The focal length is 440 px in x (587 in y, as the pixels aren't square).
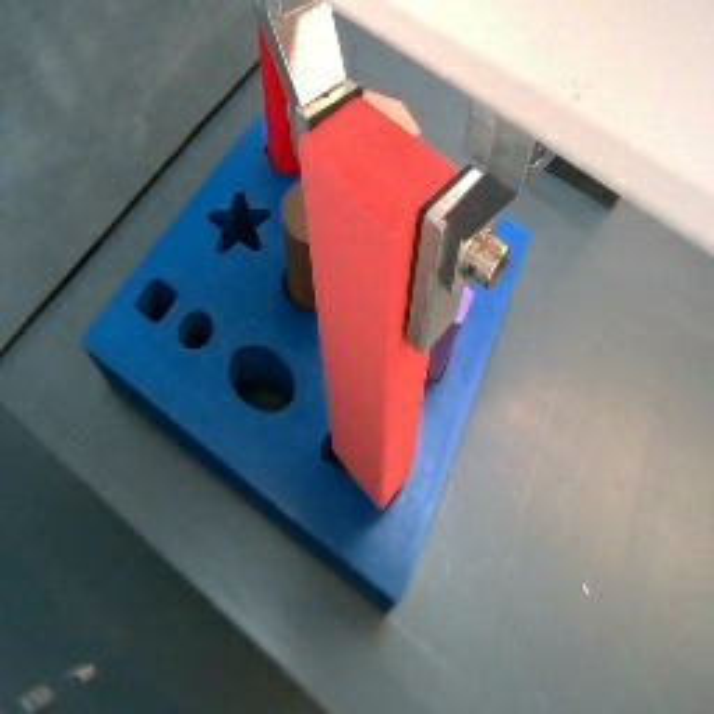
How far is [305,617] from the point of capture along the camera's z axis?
10.60 inches

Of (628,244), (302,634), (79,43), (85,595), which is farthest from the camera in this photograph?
(628,244)

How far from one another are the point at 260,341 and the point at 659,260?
36.9cm

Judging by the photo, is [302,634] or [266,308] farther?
[266,308]

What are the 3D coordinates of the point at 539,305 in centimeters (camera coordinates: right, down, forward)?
(16.3, -3.5, 37.2)

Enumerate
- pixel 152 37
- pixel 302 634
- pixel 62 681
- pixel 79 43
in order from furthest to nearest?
pixel 152 37
pixel 79 43
pixel 302 634
pixel 62 681

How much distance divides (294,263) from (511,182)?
0.18 m

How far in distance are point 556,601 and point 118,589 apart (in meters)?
0.26

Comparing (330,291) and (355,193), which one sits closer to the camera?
(355,193)

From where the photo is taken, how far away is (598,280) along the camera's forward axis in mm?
387

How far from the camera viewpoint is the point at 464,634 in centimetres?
27.2

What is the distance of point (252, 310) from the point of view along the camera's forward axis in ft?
0.95

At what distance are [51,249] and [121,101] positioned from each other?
0.11m

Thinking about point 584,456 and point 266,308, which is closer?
point 266,308

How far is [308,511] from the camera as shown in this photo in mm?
245

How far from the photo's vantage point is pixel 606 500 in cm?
31.1

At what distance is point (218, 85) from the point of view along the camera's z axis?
42.7cm

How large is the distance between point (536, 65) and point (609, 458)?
1.031 feet

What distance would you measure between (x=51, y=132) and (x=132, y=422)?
183mm

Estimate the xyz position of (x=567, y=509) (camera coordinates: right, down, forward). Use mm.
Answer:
(155, 79, 307)

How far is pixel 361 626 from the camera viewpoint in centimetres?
27.0

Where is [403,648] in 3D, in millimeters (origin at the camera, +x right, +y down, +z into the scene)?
(33, 133, 267)

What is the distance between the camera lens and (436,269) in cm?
11.4
